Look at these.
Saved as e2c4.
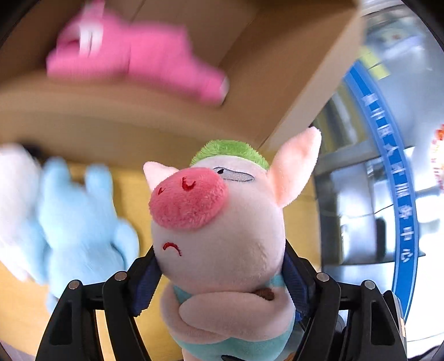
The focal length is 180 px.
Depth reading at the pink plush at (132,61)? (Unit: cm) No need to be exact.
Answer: 24 cm
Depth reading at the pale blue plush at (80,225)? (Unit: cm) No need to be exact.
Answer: 17 cm
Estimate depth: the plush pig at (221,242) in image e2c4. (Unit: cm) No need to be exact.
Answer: 8 cm
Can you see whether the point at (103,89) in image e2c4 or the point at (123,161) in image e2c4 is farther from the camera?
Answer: the point at (123,161) in image e2c4
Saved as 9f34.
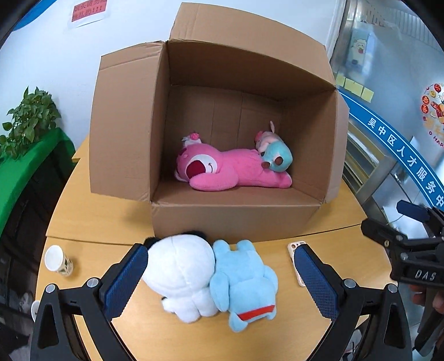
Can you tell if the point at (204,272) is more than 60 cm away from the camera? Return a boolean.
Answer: false
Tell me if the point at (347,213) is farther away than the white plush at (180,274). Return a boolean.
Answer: true
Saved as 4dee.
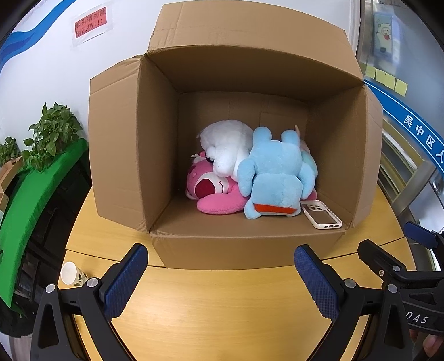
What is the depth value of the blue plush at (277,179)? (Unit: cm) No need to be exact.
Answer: 36 cm
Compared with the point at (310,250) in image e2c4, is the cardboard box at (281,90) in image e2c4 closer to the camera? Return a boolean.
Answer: true
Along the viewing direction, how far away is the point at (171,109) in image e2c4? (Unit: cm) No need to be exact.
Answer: 21 cm
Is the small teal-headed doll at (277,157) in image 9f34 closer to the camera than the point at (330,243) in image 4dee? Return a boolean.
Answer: false
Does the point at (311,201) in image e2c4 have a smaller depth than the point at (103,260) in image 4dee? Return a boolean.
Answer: false
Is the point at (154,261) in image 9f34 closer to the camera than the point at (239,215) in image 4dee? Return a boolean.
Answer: true
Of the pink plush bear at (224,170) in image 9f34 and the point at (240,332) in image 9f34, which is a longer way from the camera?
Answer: the pink plush bear at (224,170) in image 9f34
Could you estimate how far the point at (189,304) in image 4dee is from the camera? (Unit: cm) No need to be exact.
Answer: 34 cm
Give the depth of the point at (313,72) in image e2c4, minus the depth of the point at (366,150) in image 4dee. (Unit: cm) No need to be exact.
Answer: -9 cm
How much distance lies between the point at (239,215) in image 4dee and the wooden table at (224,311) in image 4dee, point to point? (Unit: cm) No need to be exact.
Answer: 24 cm
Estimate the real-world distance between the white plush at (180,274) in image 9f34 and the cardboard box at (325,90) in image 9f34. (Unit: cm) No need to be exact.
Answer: 60 cm
